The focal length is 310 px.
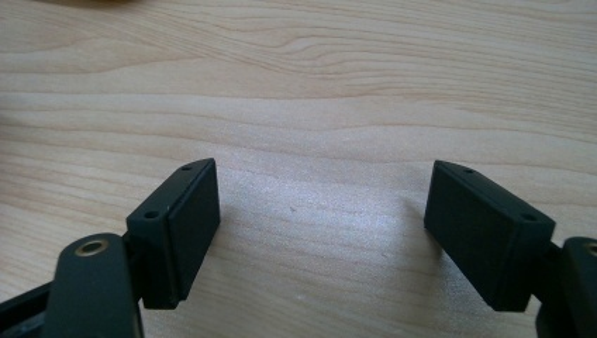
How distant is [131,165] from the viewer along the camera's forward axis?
113mm

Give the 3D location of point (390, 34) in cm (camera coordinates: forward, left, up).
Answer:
(14.8, -4.5, 6.5)

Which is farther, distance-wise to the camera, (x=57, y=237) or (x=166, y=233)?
(x=57, y=237)

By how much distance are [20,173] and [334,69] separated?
0.13m

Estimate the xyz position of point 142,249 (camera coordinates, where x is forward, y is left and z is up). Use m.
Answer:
(0.061, 0.031, -0.016)

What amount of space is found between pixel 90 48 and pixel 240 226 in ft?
0.38

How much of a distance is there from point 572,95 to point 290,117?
4.81 inches

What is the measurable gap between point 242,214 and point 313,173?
29 millimetres

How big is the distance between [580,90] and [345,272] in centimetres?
13.2

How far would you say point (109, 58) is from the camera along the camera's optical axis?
13.9 centimetres

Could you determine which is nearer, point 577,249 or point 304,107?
point 577,249

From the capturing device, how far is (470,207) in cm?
7.2

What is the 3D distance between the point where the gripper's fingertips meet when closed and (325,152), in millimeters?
13

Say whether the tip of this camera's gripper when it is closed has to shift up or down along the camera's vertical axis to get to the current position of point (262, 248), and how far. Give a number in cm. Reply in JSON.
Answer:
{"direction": "down", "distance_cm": 1.9}

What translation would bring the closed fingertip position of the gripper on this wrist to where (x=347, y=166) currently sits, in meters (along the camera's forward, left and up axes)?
(0.000, -0.009, 0.007)

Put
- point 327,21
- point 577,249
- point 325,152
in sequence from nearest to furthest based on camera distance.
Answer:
point 577,249
point 325,152
point 327,21

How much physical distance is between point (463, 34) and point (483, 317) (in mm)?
128

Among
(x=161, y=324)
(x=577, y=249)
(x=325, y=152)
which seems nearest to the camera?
(x=577, y=249)

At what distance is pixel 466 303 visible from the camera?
9.1 centimetres

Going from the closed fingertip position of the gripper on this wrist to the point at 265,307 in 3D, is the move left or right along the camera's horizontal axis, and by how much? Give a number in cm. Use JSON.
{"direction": "left", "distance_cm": 1.8}

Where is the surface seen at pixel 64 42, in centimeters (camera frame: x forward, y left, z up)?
(14.3, 11.1, 5.9)

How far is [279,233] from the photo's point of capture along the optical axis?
0.10m

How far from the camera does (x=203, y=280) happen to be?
93 millimetres

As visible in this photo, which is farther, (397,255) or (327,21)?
(327,21)

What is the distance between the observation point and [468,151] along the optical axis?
11.7 cm

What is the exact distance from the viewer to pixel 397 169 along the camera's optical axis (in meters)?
0.11

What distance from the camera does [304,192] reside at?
0.354ft
